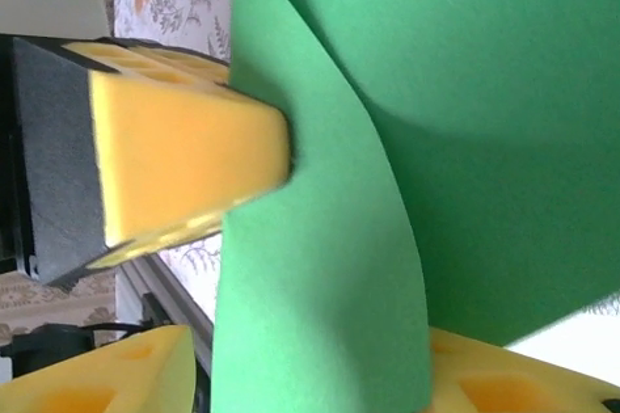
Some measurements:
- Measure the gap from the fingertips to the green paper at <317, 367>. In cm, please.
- About 0.7 cm
